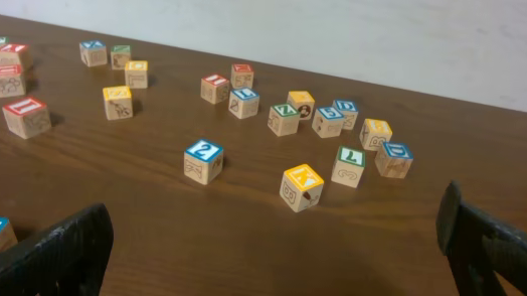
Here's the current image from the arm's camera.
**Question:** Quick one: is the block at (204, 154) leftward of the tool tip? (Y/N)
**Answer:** Y

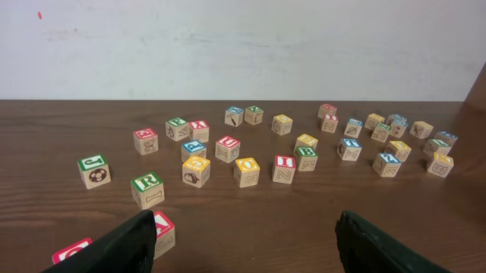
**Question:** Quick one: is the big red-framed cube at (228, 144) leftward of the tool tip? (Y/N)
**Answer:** Y

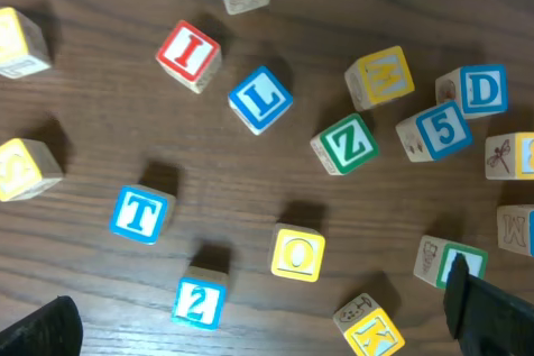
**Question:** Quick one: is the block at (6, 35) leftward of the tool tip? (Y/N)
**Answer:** Y

